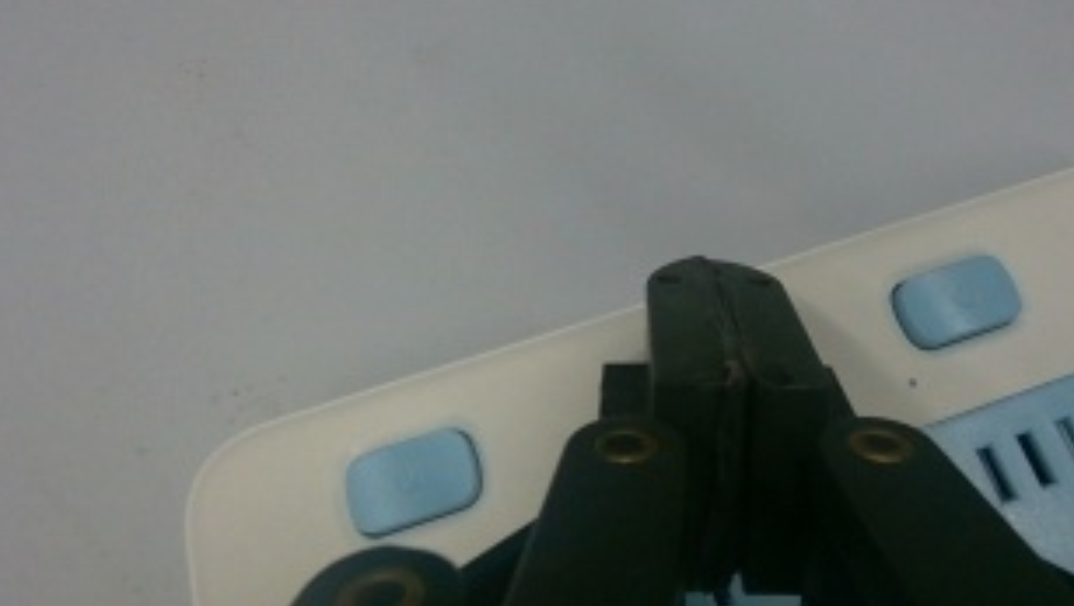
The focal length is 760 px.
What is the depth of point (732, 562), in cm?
8.0
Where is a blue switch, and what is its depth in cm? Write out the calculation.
Location: (956, 303)
Edge pixels: (900, 321), (1012, 283)
Span in the image = sqrt((1012 - 900)**2 + (321 - 283)**2) = 118 px
Physical span ~ 1.8 cm
Depth = focal length * physical span / span in the image = 760 * 1.8 / 118 = 11.6 cm
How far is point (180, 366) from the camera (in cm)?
14.3
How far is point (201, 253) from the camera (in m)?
0.151
